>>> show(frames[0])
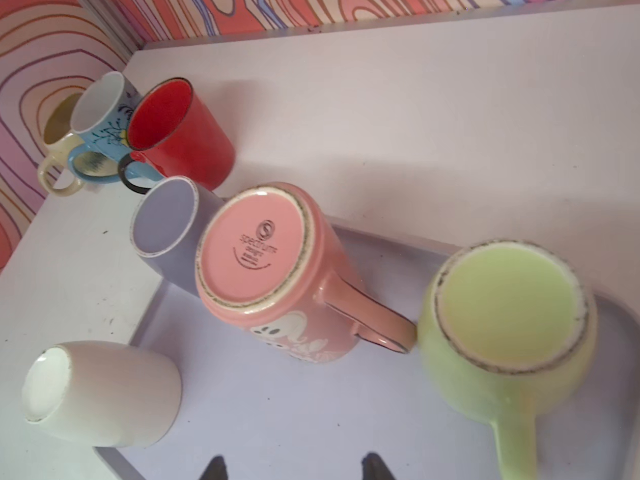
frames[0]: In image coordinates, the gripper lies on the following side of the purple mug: right.
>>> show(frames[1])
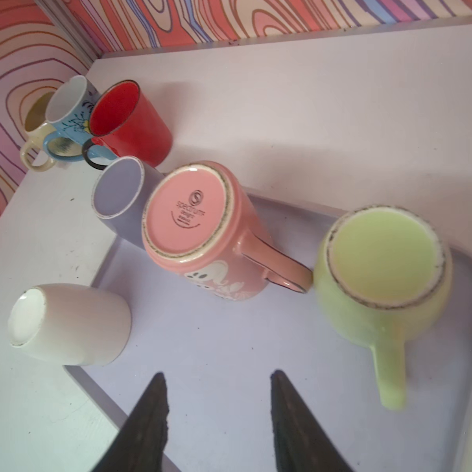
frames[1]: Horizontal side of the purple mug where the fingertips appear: right
